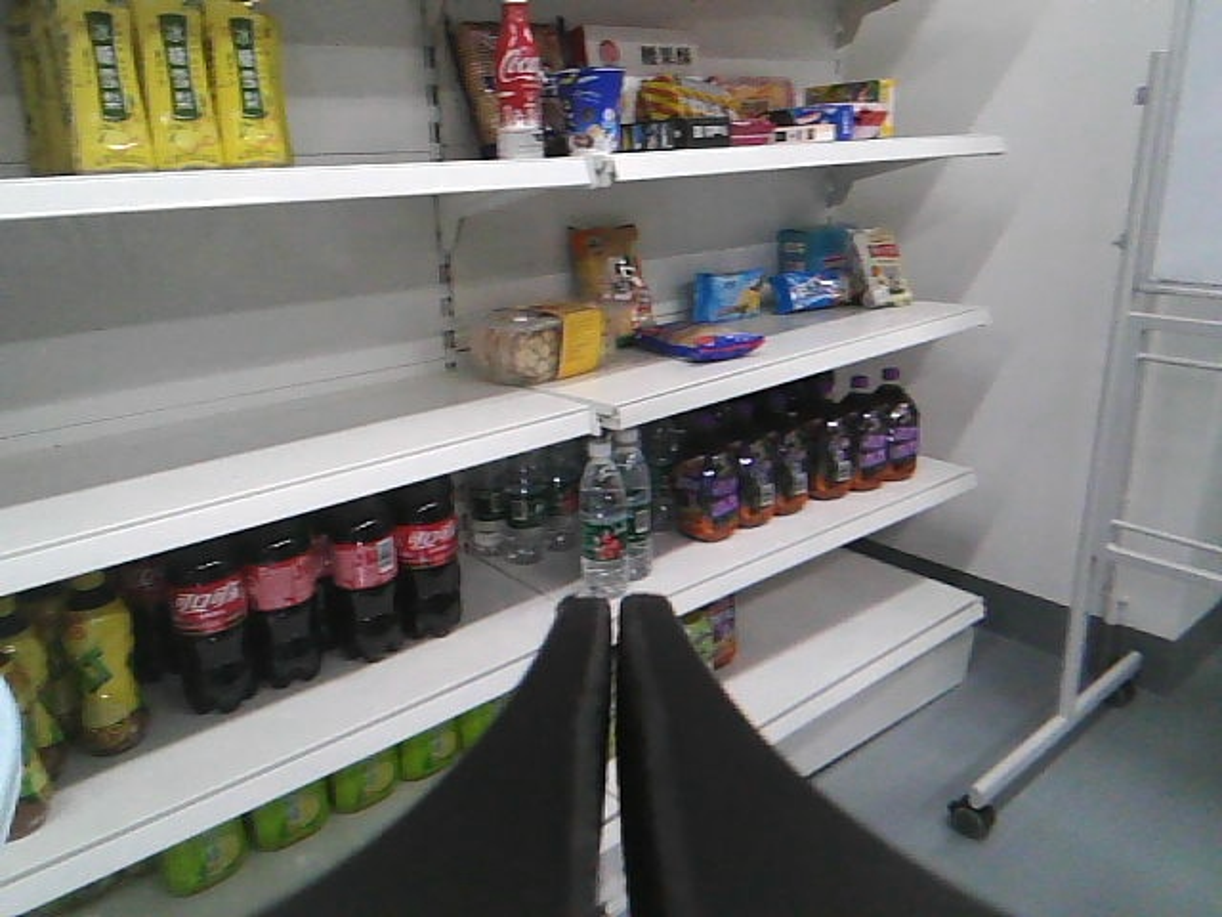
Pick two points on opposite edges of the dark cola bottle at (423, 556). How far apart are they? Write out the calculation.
Real size ≈ 7.3 cm
Edges: (397, 558), (457, 555)
Apparent size = √((457 − 397)² + (558 − 555)²) = 60 px
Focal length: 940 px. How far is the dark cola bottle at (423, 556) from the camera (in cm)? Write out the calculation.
Depth = focal length × real size ÷ apparent size = 940 × 7.3 ÷ 60 = 114.4 cm
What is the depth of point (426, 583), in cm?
118.8
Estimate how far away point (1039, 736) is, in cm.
153.2
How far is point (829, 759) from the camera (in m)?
1.590
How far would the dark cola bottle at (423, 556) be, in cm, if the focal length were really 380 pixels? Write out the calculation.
Depth = focal length × real size ÷ apparent size = 380 × 7.3 ÷ 60 = 46.2 cm
